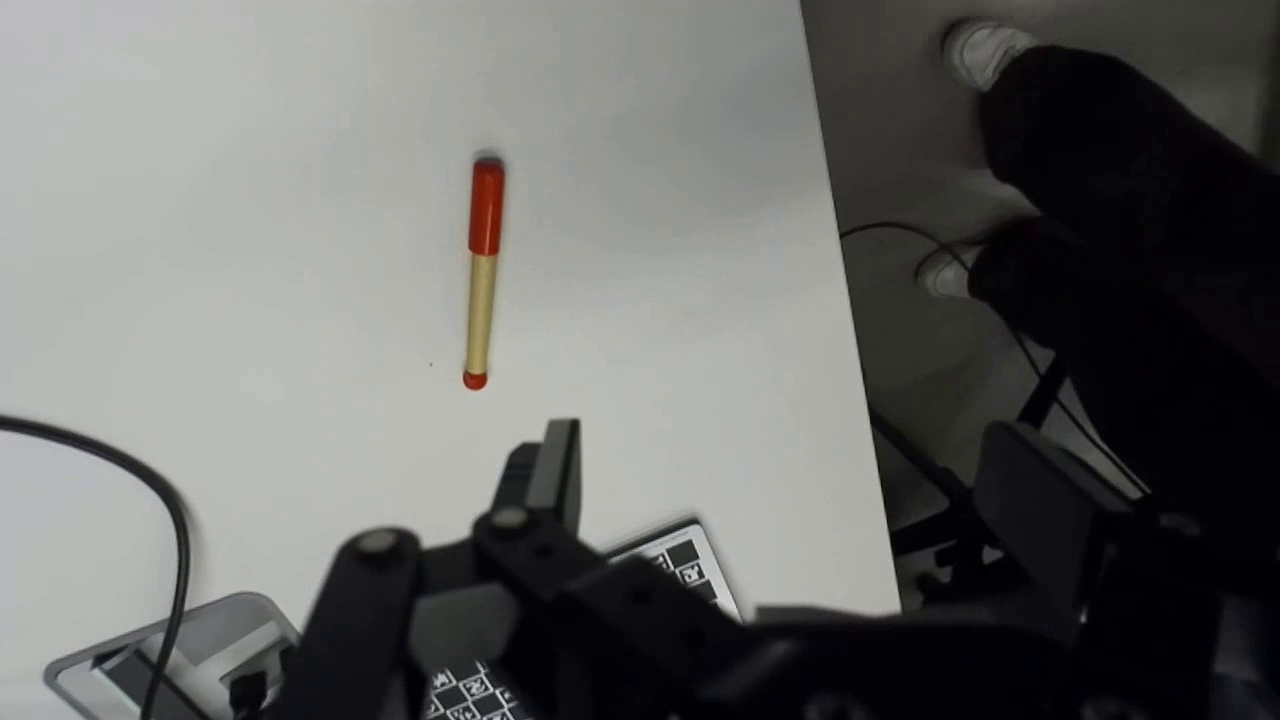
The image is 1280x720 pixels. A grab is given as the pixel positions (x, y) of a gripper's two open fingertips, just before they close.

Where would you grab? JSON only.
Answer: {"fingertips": [[450, 280], [514, 284]]}

